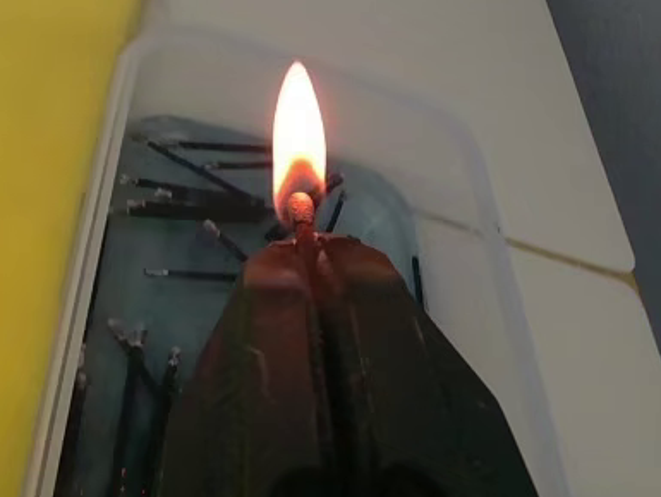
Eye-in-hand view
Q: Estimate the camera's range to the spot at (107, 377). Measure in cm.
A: 19.4
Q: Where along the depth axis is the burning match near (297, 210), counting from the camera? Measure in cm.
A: 10.9
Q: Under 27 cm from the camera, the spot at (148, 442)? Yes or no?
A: yes
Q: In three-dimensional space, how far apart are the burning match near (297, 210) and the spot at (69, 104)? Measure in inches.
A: 6.6
